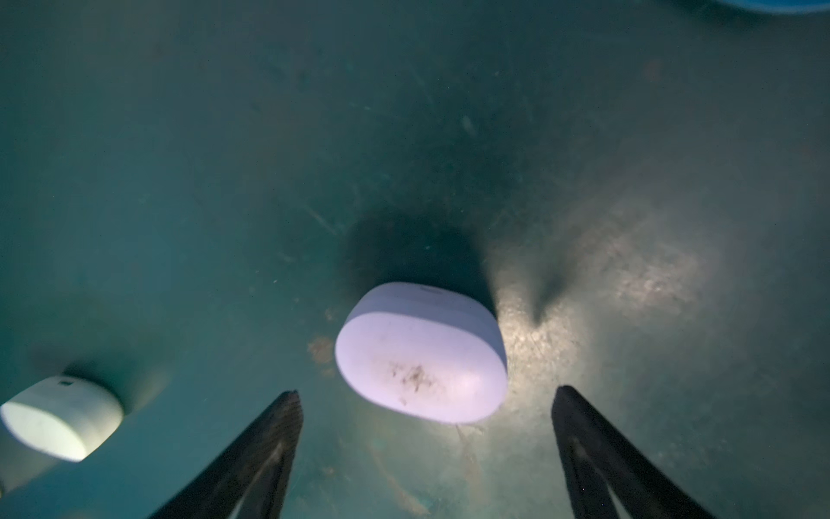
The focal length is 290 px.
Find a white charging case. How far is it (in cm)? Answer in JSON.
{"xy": [419, 348], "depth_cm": 9.1}
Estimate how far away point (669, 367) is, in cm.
10.4
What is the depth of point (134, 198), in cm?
12.5
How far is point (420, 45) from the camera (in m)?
0.083
